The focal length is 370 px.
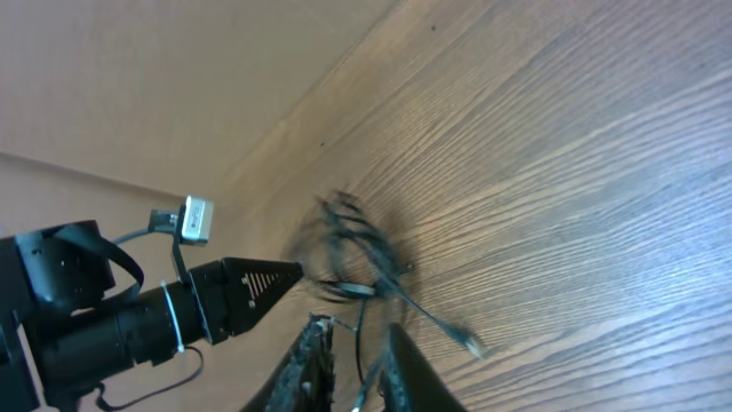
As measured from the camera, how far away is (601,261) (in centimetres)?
32.3

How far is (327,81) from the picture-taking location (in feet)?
2.312

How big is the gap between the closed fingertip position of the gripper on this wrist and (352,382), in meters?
0.462

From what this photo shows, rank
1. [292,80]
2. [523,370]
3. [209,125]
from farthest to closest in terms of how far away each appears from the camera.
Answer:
[209,125]
[292,80]
[523,370]

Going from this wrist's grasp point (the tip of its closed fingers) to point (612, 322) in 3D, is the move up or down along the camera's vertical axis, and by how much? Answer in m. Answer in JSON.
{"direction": "down", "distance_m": 0.064}

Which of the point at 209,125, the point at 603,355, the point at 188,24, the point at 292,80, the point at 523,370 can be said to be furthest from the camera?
the point at 209,125

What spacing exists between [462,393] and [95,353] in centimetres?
33.8

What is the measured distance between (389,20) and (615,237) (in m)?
0.471

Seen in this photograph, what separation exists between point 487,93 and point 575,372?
30.6 centimetres

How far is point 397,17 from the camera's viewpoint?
0.591 meters

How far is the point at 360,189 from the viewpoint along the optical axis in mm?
573

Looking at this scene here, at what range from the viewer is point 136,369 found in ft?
2.798

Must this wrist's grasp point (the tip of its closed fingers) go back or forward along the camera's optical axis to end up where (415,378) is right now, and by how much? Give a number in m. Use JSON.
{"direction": "back", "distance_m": 0.030}

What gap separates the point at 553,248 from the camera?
354 millimetres

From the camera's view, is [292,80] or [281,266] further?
[292,80]

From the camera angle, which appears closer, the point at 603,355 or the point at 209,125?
the point at 603,355

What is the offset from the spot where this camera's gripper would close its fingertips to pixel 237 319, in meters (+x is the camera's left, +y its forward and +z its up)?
(0.108, 0.226, -0.065)

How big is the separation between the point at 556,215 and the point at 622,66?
0.149 m

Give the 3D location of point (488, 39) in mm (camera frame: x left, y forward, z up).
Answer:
(-156, 455, 203)

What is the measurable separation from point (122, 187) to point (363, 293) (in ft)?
2.671

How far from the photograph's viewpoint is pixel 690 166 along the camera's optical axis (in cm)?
29.1

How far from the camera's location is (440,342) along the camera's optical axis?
0.421m

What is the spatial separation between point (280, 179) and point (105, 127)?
38.5 centimetres

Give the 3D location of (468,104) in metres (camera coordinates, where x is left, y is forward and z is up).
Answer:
(-0.131, 0.459, 0.123)

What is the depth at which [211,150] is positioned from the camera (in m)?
0.877

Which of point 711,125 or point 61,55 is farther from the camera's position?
point 61,55

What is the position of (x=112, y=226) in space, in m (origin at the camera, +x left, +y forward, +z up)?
(0.649, 0.955, -0.057)
